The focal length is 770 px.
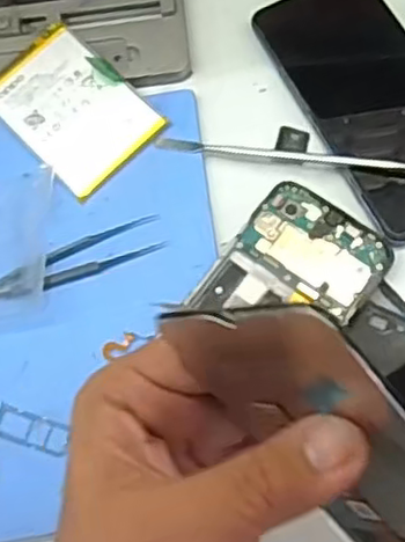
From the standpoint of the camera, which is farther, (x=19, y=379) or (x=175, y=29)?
(x=175, y=29)

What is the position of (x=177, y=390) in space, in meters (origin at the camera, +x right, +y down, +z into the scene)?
(-0.008, 0.037, 0.248)

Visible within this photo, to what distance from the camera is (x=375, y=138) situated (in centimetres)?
72.5

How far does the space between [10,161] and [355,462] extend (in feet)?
0.919

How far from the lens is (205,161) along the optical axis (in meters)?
0.417

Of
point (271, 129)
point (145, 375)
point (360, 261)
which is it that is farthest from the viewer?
point (271, 129)

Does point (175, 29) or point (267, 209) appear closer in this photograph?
point (267, 209)

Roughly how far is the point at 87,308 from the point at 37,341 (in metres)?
0.029

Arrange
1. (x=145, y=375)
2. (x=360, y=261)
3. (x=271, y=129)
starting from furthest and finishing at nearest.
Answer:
(x=271, y=129)
(x=360, y=261)
(x=145, y=375)

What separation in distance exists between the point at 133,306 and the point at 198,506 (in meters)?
0.199

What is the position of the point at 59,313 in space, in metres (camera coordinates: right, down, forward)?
(-0.072, 0.021, 0.398)

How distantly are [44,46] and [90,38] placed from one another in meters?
0.026

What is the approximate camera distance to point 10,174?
420 mm

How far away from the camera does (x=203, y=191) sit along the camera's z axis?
16.17 inches

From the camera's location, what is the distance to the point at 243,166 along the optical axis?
418mm

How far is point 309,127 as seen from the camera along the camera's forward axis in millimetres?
420

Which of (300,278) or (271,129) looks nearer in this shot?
(300,278)

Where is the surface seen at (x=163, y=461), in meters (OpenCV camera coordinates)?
(-0.011, 0.056, 0.236)

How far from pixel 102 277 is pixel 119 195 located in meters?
0.046

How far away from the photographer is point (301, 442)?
0.711 ft

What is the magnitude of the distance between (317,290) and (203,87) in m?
0.140

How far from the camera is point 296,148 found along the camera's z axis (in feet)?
1.358

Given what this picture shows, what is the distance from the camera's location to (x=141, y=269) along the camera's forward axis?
0.401 metres
